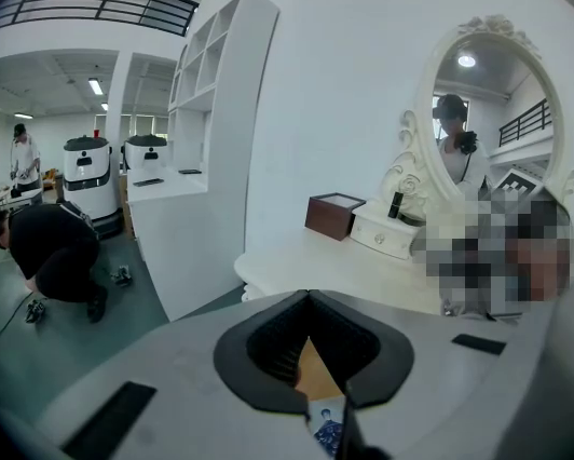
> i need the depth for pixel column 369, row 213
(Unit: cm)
Pixel column 369, row 213 has a depth from the camera of 41.3cm.
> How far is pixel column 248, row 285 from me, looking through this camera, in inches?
From the viewpoint of this photo, pixel column 248, row 285 is 13.5in away.
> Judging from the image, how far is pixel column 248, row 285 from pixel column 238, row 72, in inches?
As the crow flies, pixel column 248, row 285 to pixel column 238, row 72 is 36.1in.
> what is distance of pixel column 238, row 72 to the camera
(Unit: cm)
Pixel column 238, row 72 sits 57.8cm from the camera.
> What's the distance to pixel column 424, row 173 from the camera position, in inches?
The camera is separated from pixel column 424, row 173 by 14.0in.
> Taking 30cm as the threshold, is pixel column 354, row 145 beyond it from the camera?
yep
